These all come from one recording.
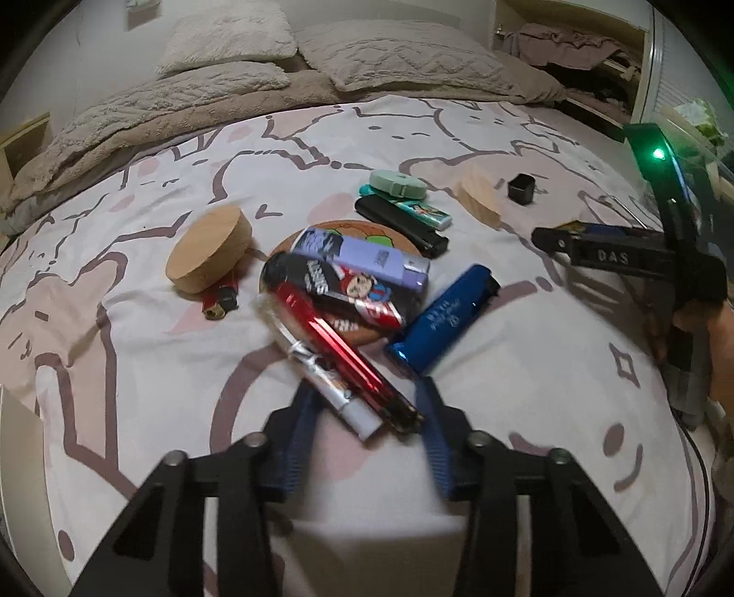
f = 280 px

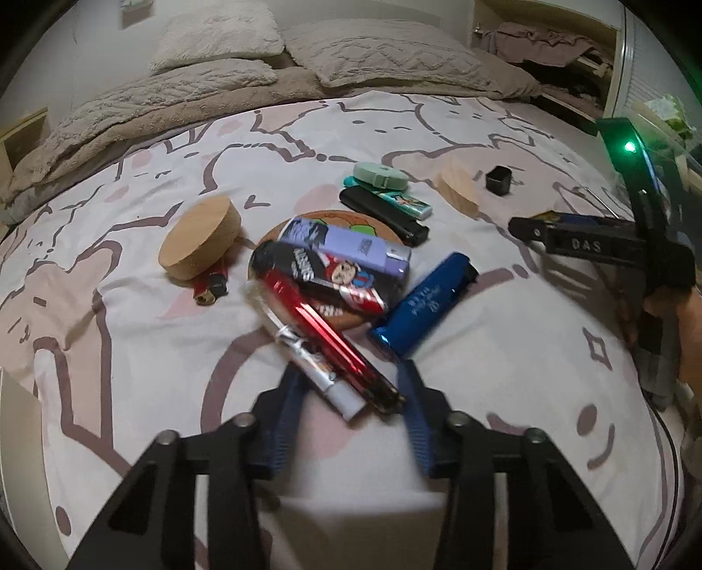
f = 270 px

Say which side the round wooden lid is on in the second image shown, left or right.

Left

